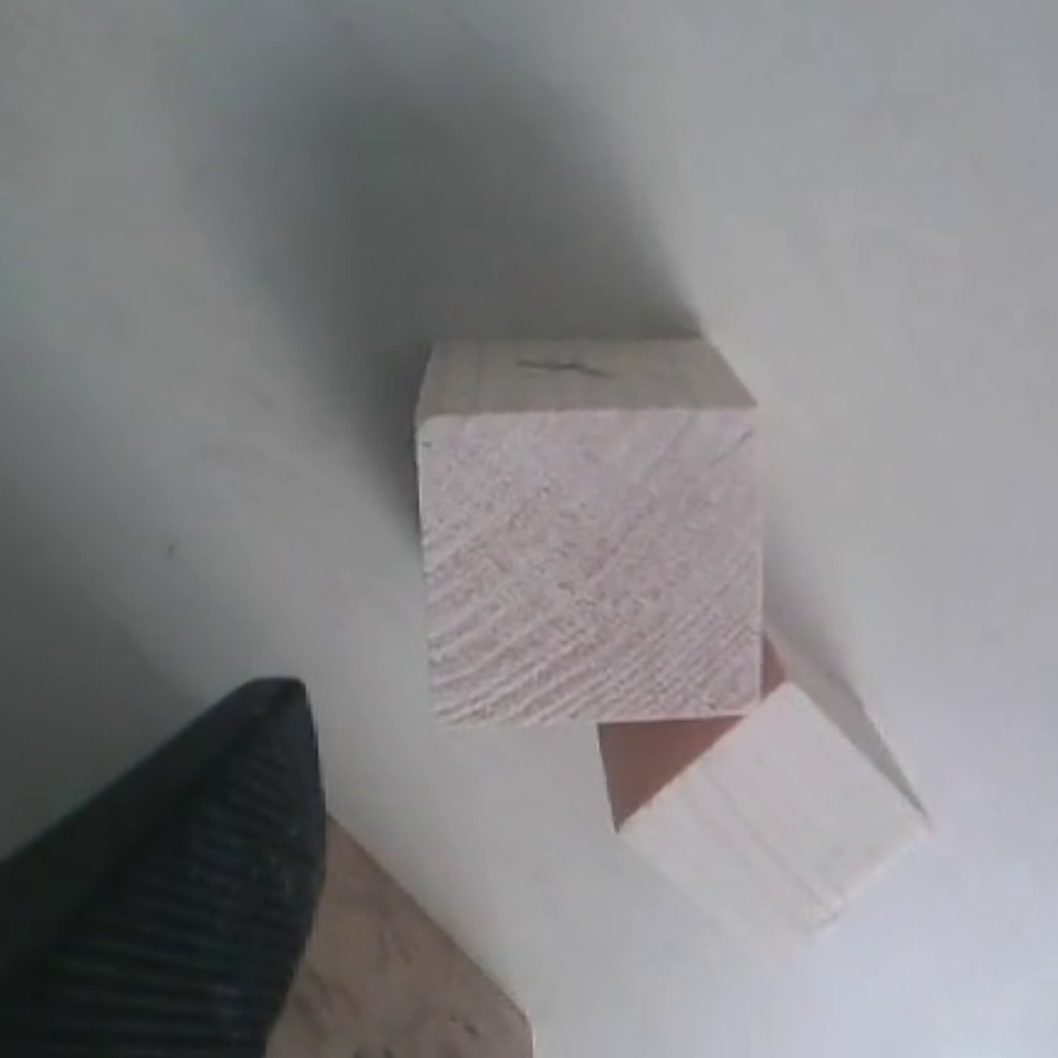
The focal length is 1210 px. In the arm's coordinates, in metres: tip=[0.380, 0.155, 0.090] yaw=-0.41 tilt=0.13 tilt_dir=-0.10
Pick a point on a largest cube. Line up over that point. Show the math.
Largest cube: at (590, 492)
Spot straight below the gripper: (631, 527)
Error right in the image ≈ -0.006 m
Error up in the image ≈ 0.005 m
Image right, in the arm's axes = (cos(yaw), sin(yaw)) = (cos(-0.41), sin(-0.41)) = (0.917, -0.399)
Image up, in the arm's axes = (-sin(yaw), cos(yaw)) = (0.399, 0.917)
Move = error right · image right + error up · image up = -0.006 · (0.917, -0.399) + 0.005 · (0.399, 0.917) = (-0.004, 0.007) m
New position = tip + move = (0.380, 0.155) + (-0.004, 0.007) = (0.376, 0.162) m
Length of the move = √((-0.004)² + 0.007²) = 0.008 m
Lined up before moving (within 0.02 m)? 0.008 < 0.02, so yes
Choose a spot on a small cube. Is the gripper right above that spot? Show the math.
Small cube: at (770, 810)
Spot straight below the gripper: (631, 527)
Error right in the image ≈ 0.025 m
Error up in the image ≈ -0.056 m
Image right, in the arm's axes = (cos(yaw), sin(yaw)) = (cos(-0.41), sin(-0.41)) = (0.917, -0.399)
Image up, in the arm's axes = (-sin(yaw), cos(yaw)) = (0.399, 0.917)
Move = error right · image right + error up · image up = 0.025 · (0.917, -0.399) + (-0.056) · (0.399, 0.917) = (0.001, -0.061) m
New position = tip + move = (0.380, 0.155) + (0.001, -0.061) = (0.381, 0.094) m
Length of the move = √(0.001² + (-0.061)²) = 0.061 m
Lined up (within 0.02 m)? 0.061 ≥ 0.02, so no
